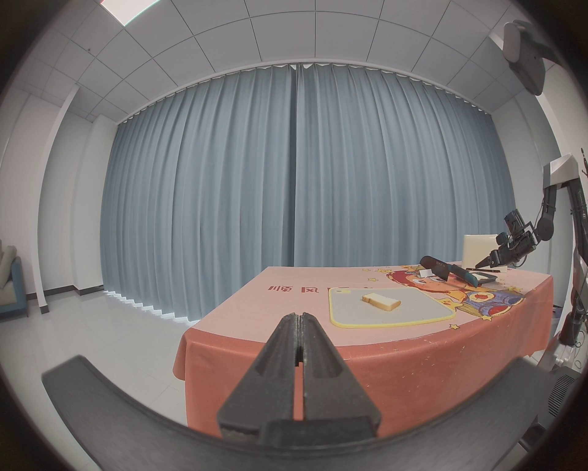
For this image, determine the depth of the surface at (281,211). Answer in m.
roughly 1.24 m
For this image, determine the depth of the surface at (172,289). Answer in m.
roughly 1.38 m
For this image, determine the depth of the surface at (375,292). Answer in m.
roughly 0.39 m
